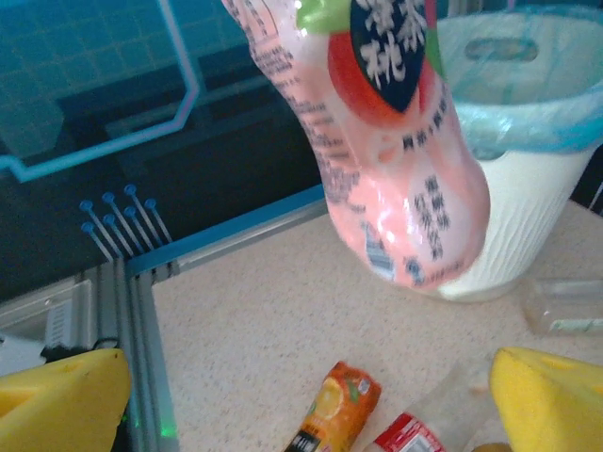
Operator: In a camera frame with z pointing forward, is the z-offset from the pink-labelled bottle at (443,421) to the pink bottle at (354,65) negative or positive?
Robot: Negative
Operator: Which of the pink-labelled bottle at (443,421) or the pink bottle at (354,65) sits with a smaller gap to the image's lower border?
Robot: The pink-labelled bottle
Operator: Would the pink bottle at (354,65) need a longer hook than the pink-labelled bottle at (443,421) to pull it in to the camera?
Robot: No
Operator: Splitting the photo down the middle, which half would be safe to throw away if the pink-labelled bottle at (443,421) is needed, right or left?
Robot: Left
